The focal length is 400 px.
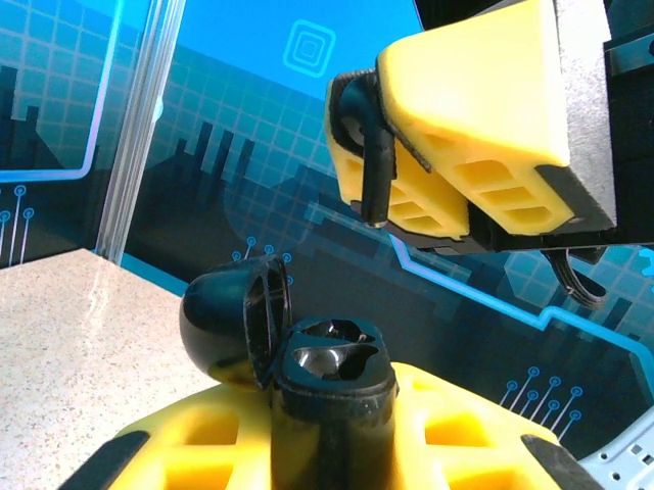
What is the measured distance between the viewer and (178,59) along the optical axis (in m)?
0.702

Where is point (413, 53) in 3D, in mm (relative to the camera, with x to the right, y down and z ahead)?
(17, -38, 78)

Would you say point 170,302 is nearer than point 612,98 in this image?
No

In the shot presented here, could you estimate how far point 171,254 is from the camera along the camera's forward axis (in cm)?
78.7

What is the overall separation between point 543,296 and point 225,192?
571 millimetres

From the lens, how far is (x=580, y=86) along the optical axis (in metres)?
0.088

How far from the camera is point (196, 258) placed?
775 millimetres

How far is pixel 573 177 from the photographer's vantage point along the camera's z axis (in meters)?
0.083

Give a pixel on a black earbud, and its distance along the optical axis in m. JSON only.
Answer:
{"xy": [368, 153], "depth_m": 0.082}

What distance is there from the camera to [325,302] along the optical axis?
727 millimetres

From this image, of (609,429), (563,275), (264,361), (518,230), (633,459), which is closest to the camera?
(264,361)

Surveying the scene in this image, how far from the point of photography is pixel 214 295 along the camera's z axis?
0.066 m

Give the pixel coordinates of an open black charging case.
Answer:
[332, 373]

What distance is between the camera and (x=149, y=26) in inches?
26.30

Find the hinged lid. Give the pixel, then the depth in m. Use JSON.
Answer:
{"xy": [233, 320], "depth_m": 0.063}

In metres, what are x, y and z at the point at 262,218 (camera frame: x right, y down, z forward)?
(-0.118, -0.046, 0.726)

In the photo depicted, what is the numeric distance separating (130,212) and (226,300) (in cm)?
80.4

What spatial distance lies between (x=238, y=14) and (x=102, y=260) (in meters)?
0.499

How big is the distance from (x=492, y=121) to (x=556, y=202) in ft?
0.100

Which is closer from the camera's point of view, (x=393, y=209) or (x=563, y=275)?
(x=393, y=209)
